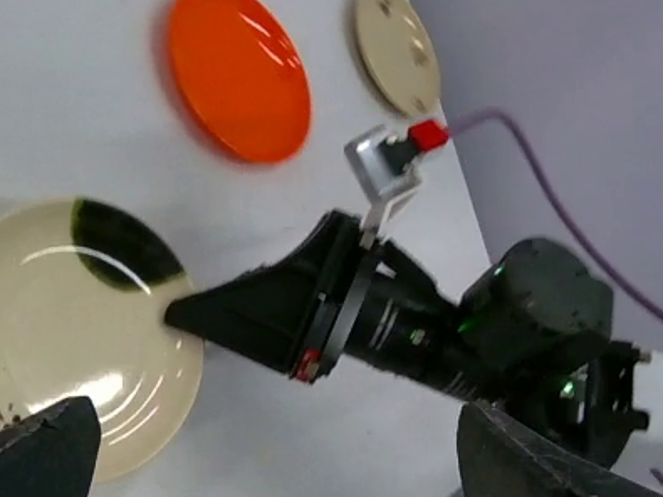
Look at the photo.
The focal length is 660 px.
[request] How far does the plate at pixel column 54, row 299 sit to either side of the jaws in mm? A rough figure will do. Write numbers in words.
[reply] One hundred twenty-seven millimetres left.
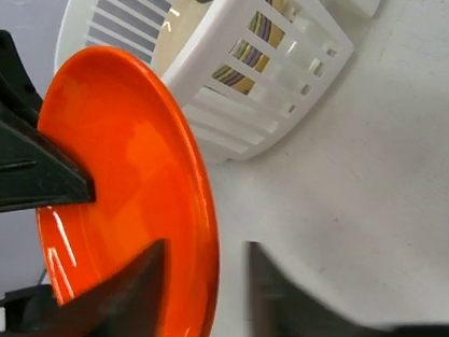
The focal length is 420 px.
[request] How far does the orange-red plate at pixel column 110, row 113 sit to either side of the jaws in mm? A rough figure will do. Write numbers in words.
[reply] Forty-seven millimetres left.
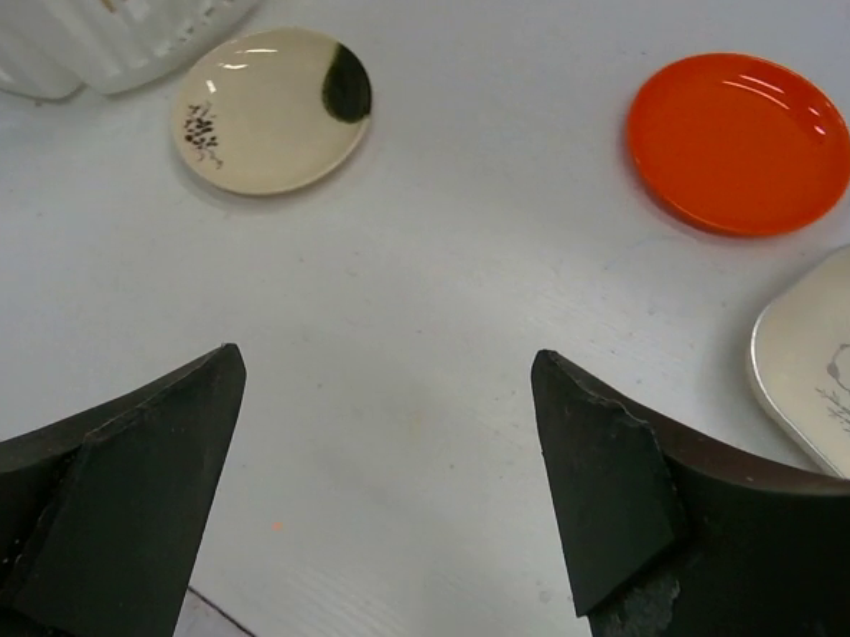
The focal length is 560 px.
[request] How far does the orange-red plate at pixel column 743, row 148 sit to either side of the jaws in mm? A rough figure will do. Write numbers in words.
[reply] Two hundred forty-one millimetres right.
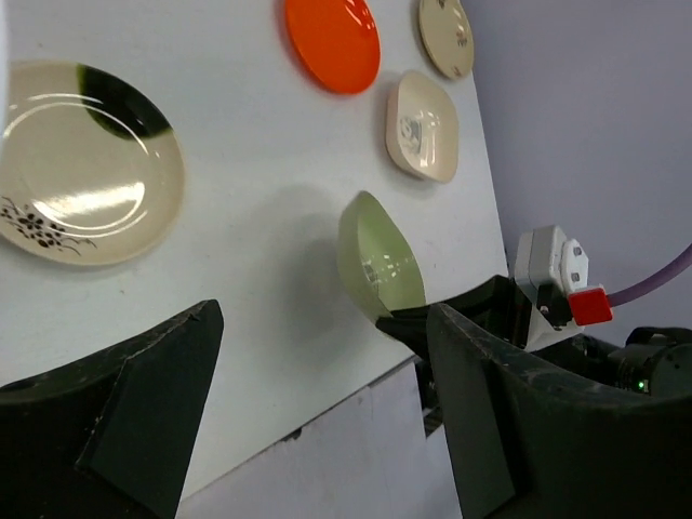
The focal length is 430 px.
[request] How far does the plate at pixel column 92, row 172 sit to either side of the jaws in mm? A rough figure will do. Write numbers in words.
[reply] One hundred eighty-eight millimetres left.
